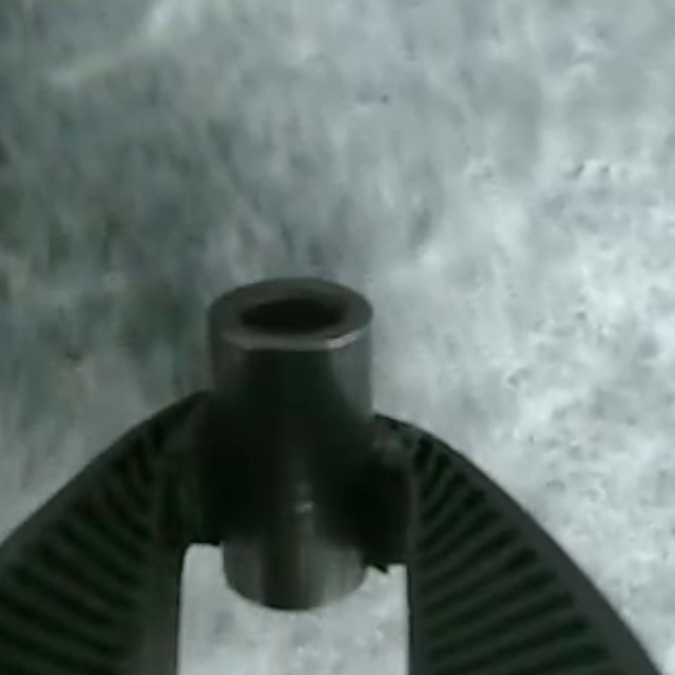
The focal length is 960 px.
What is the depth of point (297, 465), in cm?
10.8
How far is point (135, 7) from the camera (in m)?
0.14
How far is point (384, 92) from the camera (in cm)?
13.4
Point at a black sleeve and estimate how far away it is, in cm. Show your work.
Location: (290, 380)
Opposite edges: (271, 279), (329, 602)
Size in the image = √((329 - 271)² + (602 - 279)²) = 328 px
Actual size ≈ 3.9 cm
Distance from the camera = focal length · actual size / size in the image = 960 · 3.9 / 328 = 11.4 cm
